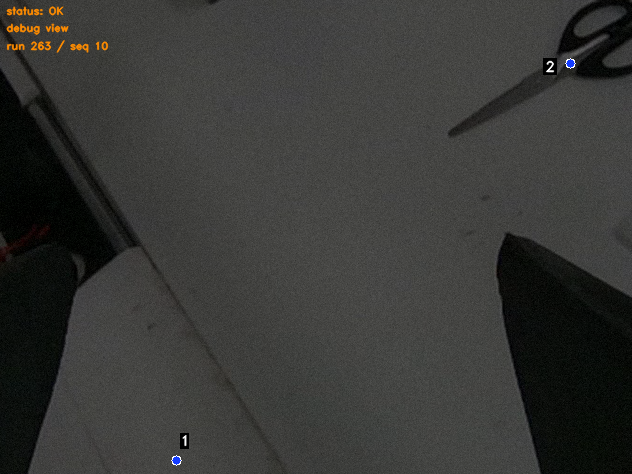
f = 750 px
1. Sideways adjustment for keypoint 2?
For keypoint 2: 7.4 inches to the right.
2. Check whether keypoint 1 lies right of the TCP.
no
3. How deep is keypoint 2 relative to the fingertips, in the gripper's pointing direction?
Approximately 11.8 inches.
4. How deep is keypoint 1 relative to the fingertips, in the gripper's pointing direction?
Approximately 3.0 inches.
